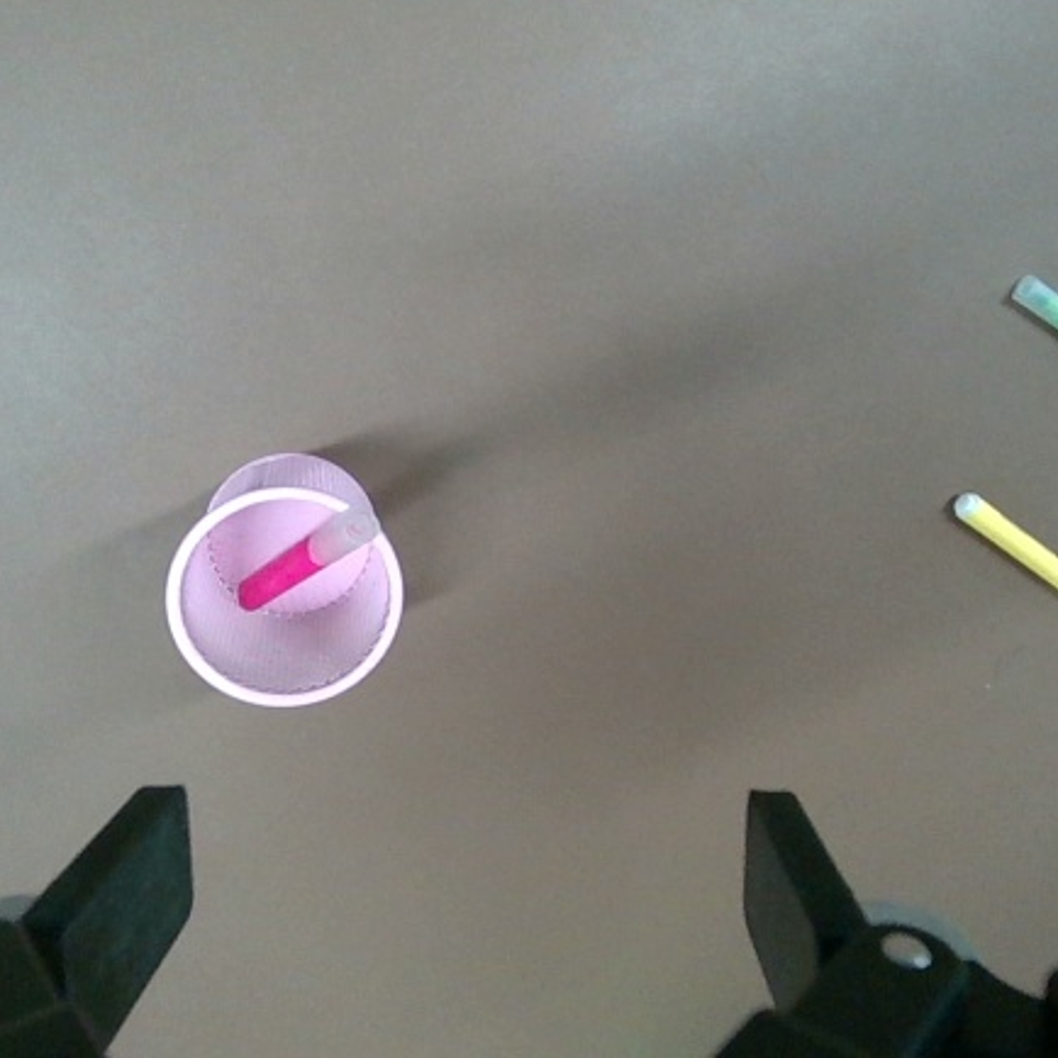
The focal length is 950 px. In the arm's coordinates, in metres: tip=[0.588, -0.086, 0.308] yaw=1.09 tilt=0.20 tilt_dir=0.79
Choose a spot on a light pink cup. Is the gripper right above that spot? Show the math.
Light pink cup: at (303, 649)
Going straight down, the gripper lands at: (395, 561)
Gap right in the picture ≈ -0.041 m
Gap up in the picture ≈ -0.049 m
Picture right, in the arm's axes = (cos(yaw), sin(yaw)) = (cos(1.09), sin(1.09)) = (0.462, 0.887)
Picture up, in the arm's axes = (-sin(yaw), cos(yaw)) = (-0.887, 0.462)
Move = gap right · picture right + gap up · picture up = -0.041 · (0.462, 0.887) + (-0.049) · (-0.887, 0.462) = (0.025, -0.059) m
Target = tip + move = (0.588, -0.086) + (0.025, -0.059) = (0.613, -0.145) m
Length of the move = √(0.025² + (-0.059)²) = 0.064 m
Lined up (within 0.02 m)? 0.064 ≥ 0.02, so no
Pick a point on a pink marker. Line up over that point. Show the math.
Pink marker: at (344, 532)
Going straight down, the gripper lands at: (395, 561)
Gap right in the picture ≈ -0.020 m
Gap up in the picture ≈ 0.017 m
Picture right, in the arm's axes = (cos(yaw), sin(yaw)) = (cos(1.09), sin(1.09)) = (0.462, 0.887)
Picture up, in the arm's axes = (-sin(yaw), cos(yaw)) = (-0.887, 0.462)
Move = gap right · picture right + gap up · picture up = -0.020 · (0.462, 0.887) + 0.017 · (-0.887, 0.462) = (-0.024, -0.010) m
Target = tip + move = (0.588, -0.086) + (-0.024, -0.010) = (0.564, -0.096) m
Length of the move = √((-0.024)² + (-0.010)²) = 0.026 m
Lined up already (within 0.02 m)? 0.026 ≥ 0.02, so no
